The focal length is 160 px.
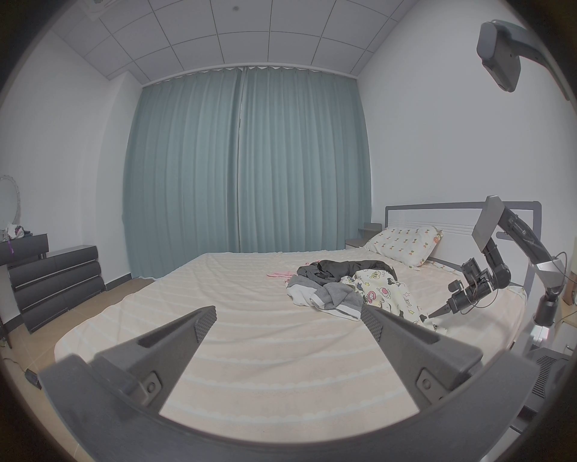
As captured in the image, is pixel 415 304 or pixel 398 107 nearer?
pixel 415 304

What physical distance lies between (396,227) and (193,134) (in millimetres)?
2501

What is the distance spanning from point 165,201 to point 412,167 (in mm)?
2673

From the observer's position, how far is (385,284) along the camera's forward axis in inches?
21.01

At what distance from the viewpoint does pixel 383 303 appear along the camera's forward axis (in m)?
0.49

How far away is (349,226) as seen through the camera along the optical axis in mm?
1939

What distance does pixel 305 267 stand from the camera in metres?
0.84

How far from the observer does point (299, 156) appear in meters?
1.71

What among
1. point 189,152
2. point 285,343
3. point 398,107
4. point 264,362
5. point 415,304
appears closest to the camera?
point 264,362

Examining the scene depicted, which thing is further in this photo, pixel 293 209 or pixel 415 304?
pixel 293 209

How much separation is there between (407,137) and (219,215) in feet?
6.99

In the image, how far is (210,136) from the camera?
155.1cm

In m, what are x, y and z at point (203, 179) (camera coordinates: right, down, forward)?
(-0.965, -0.573, 1.595)

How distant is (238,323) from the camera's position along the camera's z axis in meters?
0.46

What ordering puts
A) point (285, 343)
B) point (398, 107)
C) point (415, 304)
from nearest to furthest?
point (285, 343) → point (415, 304) → point (398, 107)

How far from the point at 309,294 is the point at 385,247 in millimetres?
960

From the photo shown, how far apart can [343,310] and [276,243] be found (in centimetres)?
132.0

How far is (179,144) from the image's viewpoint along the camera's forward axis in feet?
4.95

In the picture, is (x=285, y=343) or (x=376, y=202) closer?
(x=285, y=343)

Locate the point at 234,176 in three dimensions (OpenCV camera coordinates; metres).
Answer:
(-0.594, -0.590, 1.630)

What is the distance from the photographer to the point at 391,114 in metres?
1.26

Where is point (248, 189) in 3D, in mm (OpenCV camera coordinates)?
(-429, -441, 1671)

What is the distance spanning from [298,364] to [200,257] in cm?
128.6
